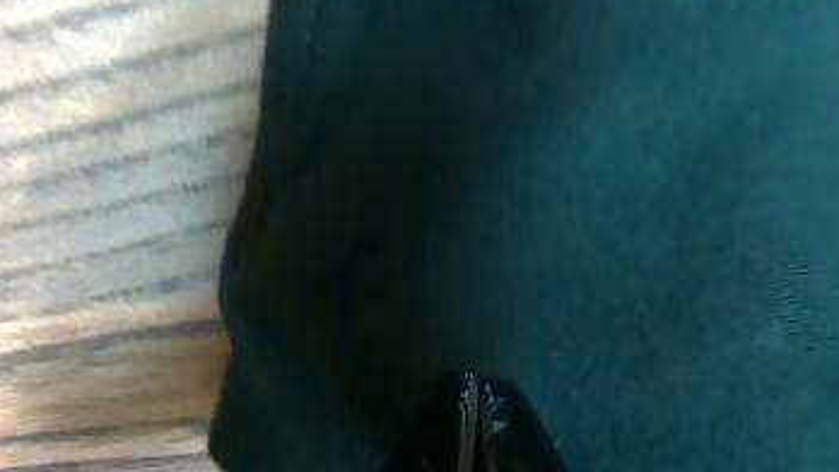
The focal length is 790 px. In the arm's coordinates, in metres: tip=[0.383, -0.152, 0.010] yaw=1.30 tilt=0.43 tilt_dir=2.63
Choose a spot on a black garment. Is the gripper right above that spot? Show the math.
Black garment: at (755, 148)
Spot straight below the gripper: (461, 361)
Offset right in the picture ≈ 0.045 m
Offset up in the picture ≈ 0.031 m
Picture right, in the arm's axes = (cos(yaw), sin(yaw)) = (cos(1.30), sin(1.30)) = (0.267, 0.964)
Picture up, in the arm's axes = (-sin(yaw), cos(yaw)) = (-0.964, 0.267)
Move = offset right × picture right + offset up × picture up = 0.045 × (0.267, 0.964) + 0.031 × (-0.964, 0.267) = (-0.018, 0.052) m
Target = tip + move = (0.383, -0.152) + (-0.018, 0.052) = (0.365, -0.100) m
Distance to move = √((-0.018)² + 0.052²) = 0.055 m
Lined up (within 0.02 m)? 0.055 ≥ 0.02, so no
